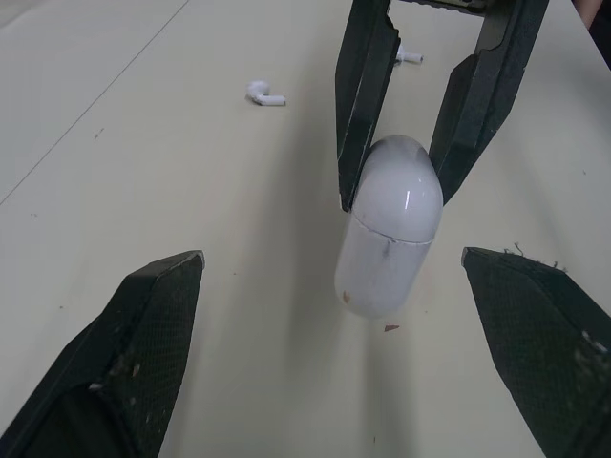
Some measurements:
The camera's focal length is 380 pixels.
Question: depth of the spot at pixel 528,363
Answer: 7.2 cm

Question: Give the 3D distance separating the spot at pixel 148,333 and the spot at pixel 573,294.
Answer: 7.8 cm

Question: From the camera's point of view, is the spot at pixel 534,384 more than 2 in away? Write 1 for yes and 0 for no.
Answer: 1

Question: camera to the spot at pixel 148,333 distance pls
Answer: 6.7 cm

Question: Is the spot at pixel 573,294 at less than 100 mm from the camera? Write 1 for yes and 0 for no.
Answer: 1

